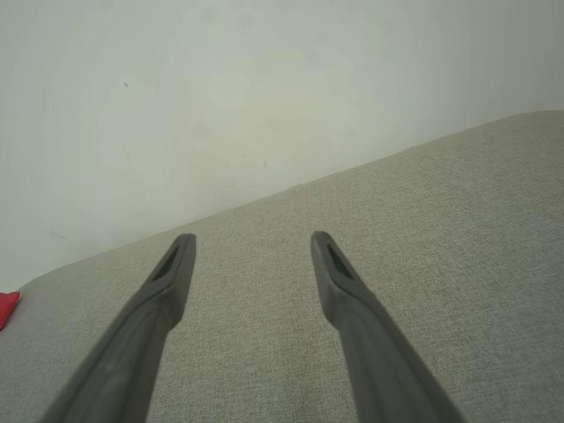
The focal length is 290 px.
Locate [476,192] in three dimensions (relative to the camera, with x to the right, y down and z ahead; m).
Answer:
(0.187, -0.018, 0.285)

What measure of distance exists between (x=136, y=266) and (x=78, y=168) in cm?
33.5

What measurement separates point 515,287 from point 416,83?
414 mm

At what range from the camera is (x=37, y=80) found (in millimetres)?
493

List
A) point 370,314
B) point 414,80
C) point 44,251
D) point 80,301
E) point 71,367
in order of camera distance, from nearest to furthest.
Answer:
point 370,314 → point 71,367 → point 80,301 → point 414,80 → point 44,251

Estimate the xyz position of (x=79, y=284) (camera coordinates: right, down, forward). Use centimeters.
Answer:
(-30.9, 11.1, 41.7)

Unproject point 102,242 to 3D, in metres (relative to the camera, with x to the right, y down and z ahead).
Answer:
(-0.439, 0.076, 0.677)

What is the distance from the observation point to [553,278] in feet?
0.638

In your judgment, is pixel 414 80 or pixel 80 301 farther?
pixel 414 80

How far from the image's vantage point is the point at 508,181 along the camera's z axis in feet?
0.933

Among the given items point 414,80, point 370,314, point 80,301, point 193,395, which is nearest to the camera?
point 370,314

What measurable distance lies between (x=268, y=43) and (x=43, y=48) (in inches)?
15.84

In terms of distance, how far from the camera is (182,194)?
0.611 meters

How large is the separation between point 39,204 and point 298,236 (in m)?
0.655

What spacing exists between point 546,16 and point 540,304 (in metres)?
0.516

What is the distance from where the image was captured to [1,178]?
59.1 cm

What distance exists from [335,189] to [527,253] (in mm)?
212

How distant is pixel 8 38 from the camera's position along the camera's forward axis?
1.503 feet

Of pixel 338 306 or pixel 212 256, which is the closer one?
pixel 338 306

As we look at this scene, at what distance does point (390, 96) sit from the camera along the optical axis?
1.684 feet

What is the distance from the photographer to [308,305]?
240 mm

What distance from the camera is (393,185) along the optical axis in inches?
13.55
